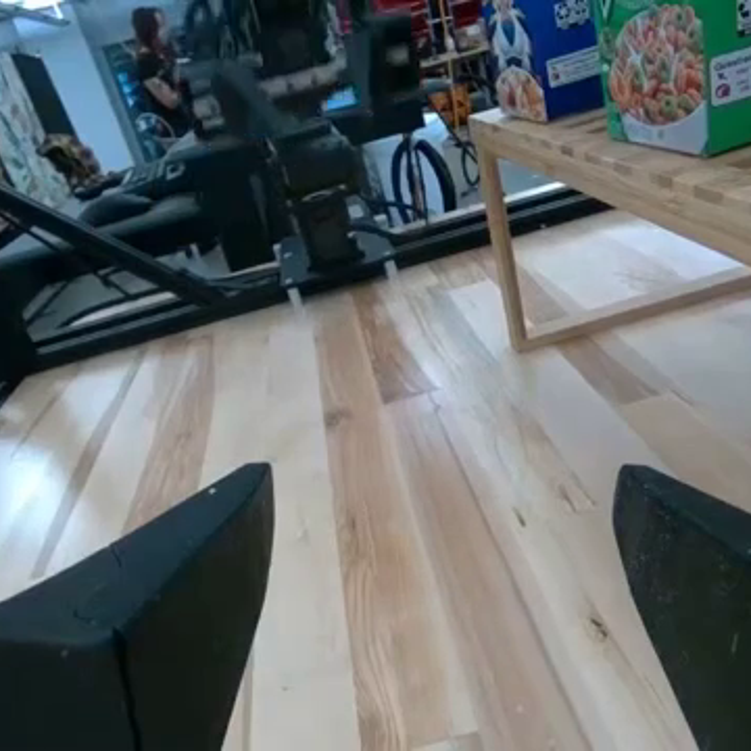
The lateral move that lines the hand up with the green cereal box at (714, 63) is 8.9 centimeters to the right.
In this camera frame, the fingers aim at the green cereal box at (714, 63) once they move up.
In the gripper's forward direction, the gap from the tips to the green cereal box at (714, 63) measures 12.8 centimeters.
